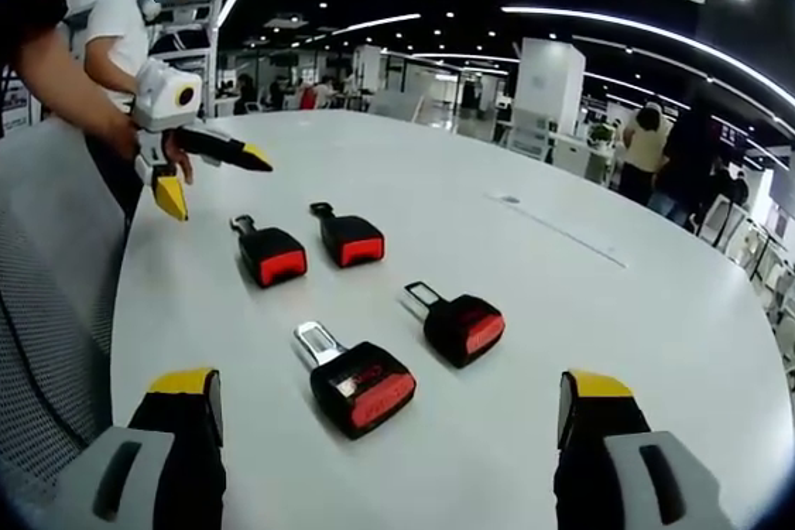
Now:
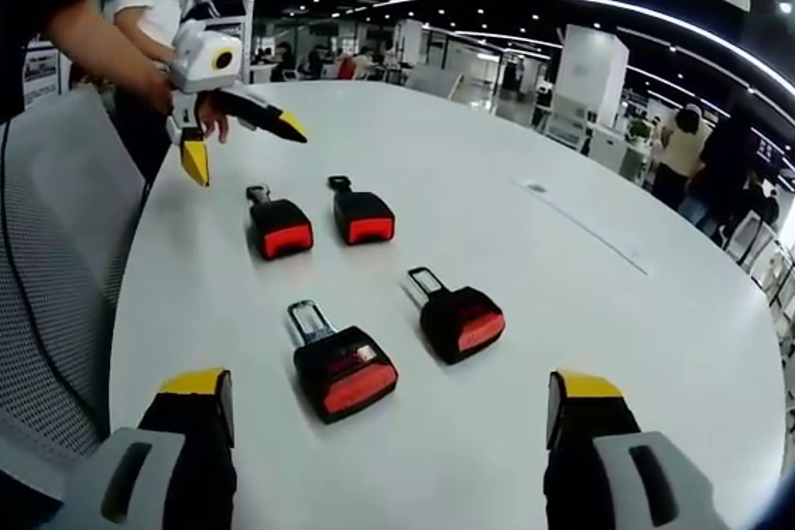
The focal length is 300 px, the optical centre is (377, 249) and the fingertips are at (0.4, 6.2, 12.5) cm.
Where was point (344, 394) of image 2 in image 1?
[368, 407]
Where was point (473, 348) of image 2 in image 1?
[479, 350]
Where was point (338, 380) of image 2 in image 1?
[360, 395]
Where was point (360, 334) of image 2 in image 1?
[373, 348]
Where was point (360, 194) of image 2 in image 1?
[345, 218]
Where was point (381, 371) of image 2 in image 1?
[400, 380]
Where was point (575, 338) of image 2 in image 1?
[568, 332]
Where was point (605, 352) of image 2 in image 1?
[599, 343]
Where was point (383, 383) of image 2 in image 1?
[403, 392]
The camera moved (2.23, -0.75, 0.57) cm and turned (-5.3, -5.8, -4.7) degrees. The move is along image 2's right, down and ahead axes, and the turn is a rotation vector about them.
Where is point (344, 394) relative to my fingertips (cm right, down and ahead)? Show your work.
In image 1: (368, 407)
Lens distortion: large, but it has little effect on this depth
Without the rotation = (368, 407) rotated by (5.3, 5.8, 4.7) degrees = (387, 373)
Parallax in x = 387 − 344 = 43 px
Pixels from centre = 387 − 377 = 10 px
Depth = (focal length × move right − pixels from centre × move ahead) ÷ parallax = (300 × 2.23 − 10 × 0.57) ÷ 43 = (669 − 5.7) ÷ 43 = 663.3 ÷ 43 = 15.4 cm
Right of the camera ≈ -1.9 cm
Down from the camera ≈ 8.2 cm
From the fingertips = (right, down, depth) − fingertips = (-1.9, 8.2, 15.4) − (0.4, 6.2, 12.5) = (-2.3, 2.0, 2.9) cm
Would closing now pinch that exact spot? no
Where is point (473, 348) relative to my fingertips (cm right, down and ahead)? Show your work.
In image 1: (479, 350)
Lens distortion: small
Without the rotation = (479, 350) rotated by (5.3, 5.8, 4.7) degrees = (503, 332)
Parallax in x = 503 − 473 = 30 px
Pixels from centre = 503 − 377 = 126 px
Depth = (focal length × move right − pixels from centre × move ahead) ÷ parallax = (300 × 2.23 − 126 × 0.57) ÷ 30 = (669 − 71.82) ÷ 30 = 597.18 ÷ 30 = 19.9 cm
Right of the camera ≈ 6.9 cm
Down from the camera ≈ 7.1 cm
From the fingertips = (right, down, depth) − fingertips = (6.9, 7.1, 19.9) − (0.4, 6.2, 12.5) = (6.5, 0.9, 7.4) cm
Would closing now pinch that exact spot? no
